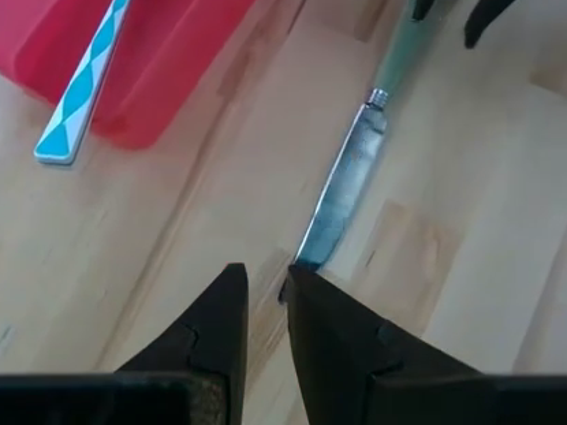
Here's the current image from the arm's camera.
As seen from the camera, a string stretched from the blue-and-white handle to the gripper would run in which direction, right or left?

Right.

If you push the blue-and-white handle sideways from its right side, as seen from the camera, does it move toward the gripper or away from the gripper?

Away from the gripper.

